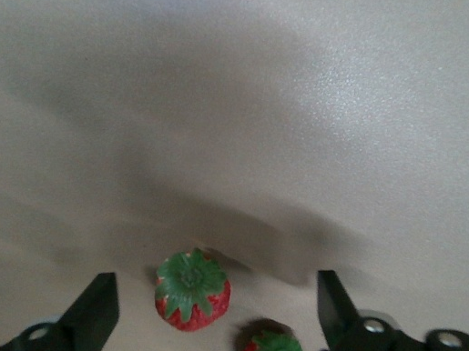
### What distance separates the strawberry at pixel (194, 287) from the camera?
Along the camera's viewing axis, the strawberry at pixel (194, 287) is 142mm out.

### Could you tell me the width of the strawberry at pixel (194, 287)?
A grasp on the strawberry at pixel (194, 287) requires a jaw opening of about 31mm.

